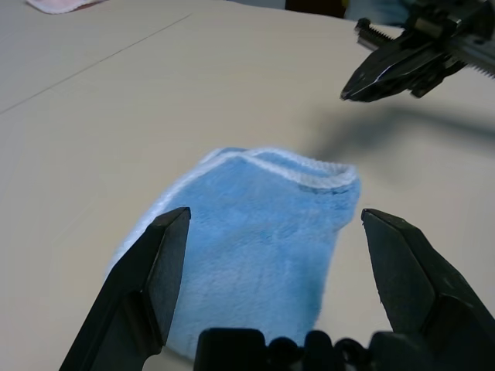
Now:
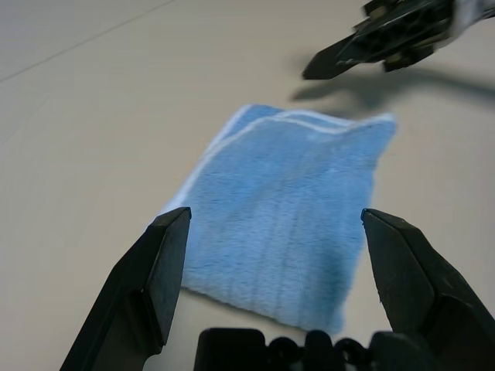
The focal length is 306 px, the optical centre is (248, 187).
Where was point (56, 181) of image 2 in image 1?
[45, 250]
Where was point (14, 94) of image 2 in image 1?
[15, 137]
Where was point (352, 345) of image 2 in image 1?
on the gripper
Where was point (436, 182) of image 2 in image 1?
hidden
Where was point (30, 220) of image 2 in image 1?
[13, 301]
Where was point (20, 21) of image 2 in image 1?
[32, 46]
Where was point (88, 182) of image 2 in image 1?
[77, 253]
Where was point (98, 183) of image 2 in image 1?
[88, 256]
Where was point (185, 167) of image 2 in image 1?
hidden
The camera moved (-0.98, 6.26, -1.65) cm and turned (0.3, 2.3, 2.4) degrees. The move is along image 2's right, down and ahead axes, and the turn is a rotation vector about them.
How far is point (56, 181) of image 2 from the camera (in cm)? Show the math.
Match in image 1: (45, 250)
Lens distortion: small
Without the rotation = (45, 250) rotated by (-0.3, -2.3, -2.4) degrees = (30, 262)
Parallax in y = 262 − 181 = 81 px
Pixels from centre = 262 − 187 = 75 px
Depth = (focal length × move down − pixels from centre × move ahead) / parallax = (306 × 6.26 − 75 × (-1.65)) / 81 = (1915.56 − (-123.75)) / 81 = 2039.31 / 81 = 25.2 cm
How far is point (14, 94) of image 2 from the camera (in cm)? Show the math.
Match in image 1: (15, 137)
Lens distortion: small
Without the rotation = (15, 137) rotated by (-0.3, -2.3, -2.4) degrees = (-7, 147)
Parallax in y = 147 − 94 = 53 px
Pixels from centre = 147 − 187 = -40 px
Depth = (focal length × move down − pixels from centre × move ahead) / parallax = (306 × 6.26 − (-40) × (-1.65)) / 53 = (1915.56 − 66) / 53 = 1849.56 / 53 = 34.9 cm
